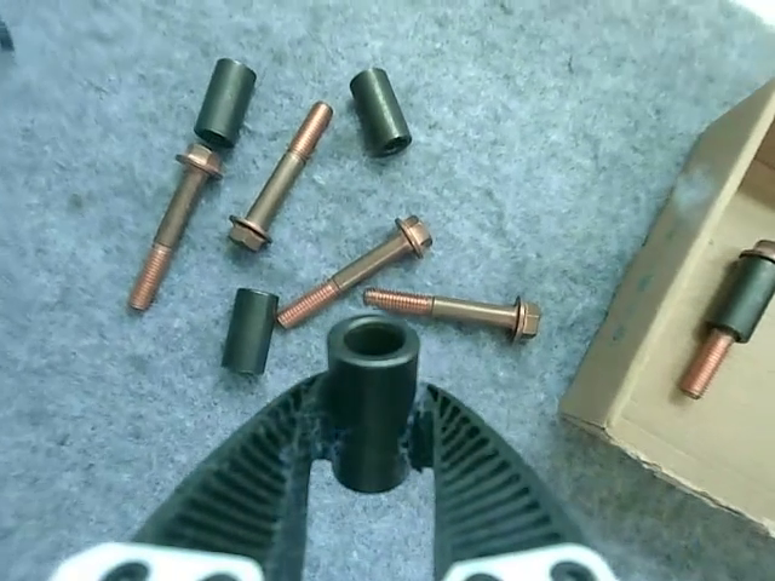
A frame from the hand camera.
### I'm wondering whether the short dark metal sleeve at (385, 130) is less wide than 0.3 inches. Return a boolean.
false

